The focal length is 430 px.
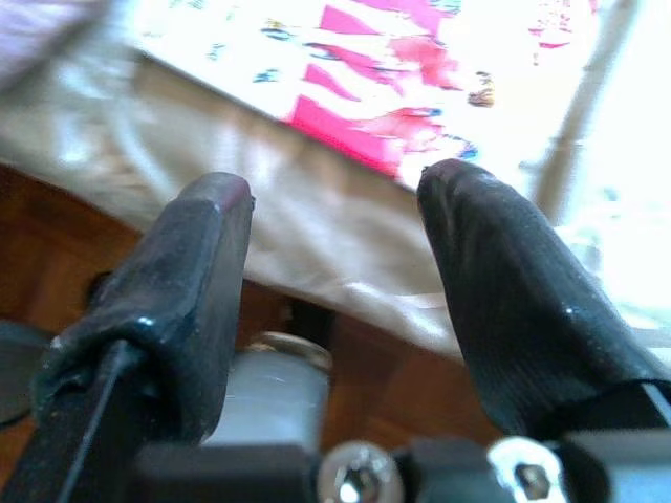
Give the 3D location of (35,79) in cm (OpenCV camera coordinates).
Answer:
(-16.2, -9.0, 22.5)

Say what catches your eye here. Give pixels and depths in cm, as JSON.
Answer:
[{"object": "booklet", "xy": [388, 74], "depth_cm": 21.8}]

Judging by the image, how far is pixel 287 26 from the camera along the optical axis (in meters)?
0.214

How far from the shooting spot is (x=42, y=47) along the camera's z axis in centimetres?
21.1

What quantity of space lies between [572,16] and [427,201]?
0.199 meters

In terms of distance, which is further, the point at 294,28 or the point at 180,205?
the point at 294,28

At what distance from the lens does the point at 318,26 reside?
0.214 meters

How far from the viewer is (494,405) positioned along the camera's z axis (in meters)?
0.069

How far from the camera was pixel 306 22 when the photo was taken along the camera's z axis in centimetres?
21.4

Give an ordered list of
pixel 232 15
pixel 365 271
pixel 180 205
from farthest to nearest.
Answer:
pixel 365 271, pixel 232 15, pixel 180 205

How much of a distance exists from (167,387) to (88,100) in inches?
9.10

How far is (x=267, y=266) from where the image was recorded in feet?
0.888

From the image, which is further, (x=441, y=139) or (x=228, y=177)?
(x=441, y=139)

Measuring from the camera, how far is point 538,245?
0.061 meters

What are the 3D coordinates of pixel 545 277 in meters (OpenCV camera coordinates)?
(0.029, 0.004, 0.058)

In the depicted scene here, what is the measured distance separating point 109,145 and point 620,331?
26.2 centimetres

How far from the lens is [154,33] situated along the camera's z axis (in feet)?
0.705

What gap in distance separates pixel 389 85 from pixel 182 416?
7.75 inches
